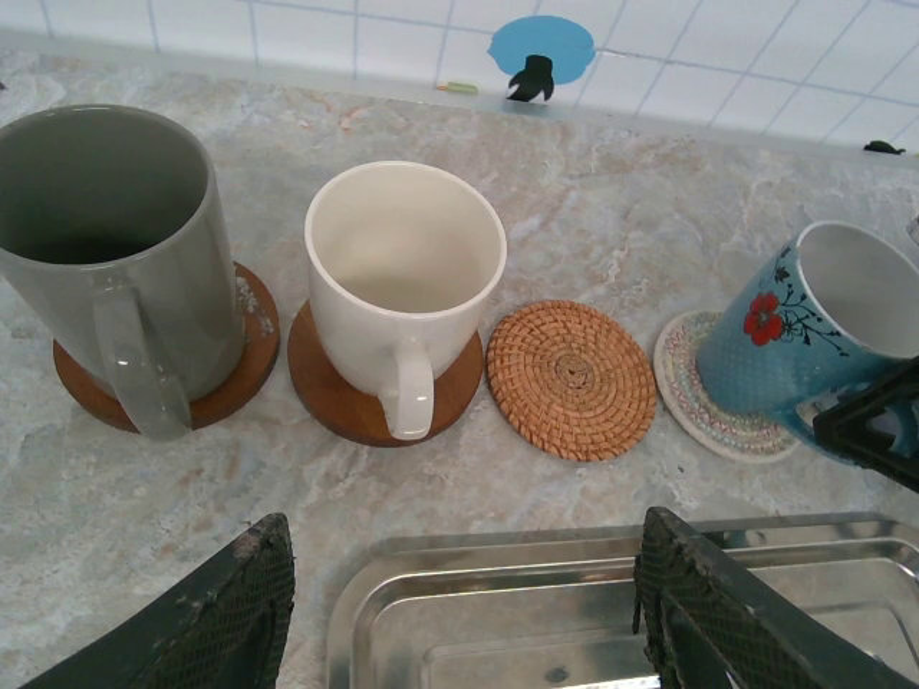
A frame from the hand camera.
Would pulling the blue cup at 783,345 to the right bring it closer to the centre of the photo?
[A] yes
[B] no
[B]
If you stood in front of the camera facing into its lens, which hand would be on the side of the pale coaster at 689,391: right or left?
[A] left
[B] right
[A]
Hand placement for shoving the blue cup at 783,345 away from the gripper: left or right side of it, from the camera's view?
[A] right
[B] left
[B]
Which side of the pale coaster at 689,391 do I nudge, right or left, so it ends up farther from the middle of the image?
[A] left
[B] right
[A]
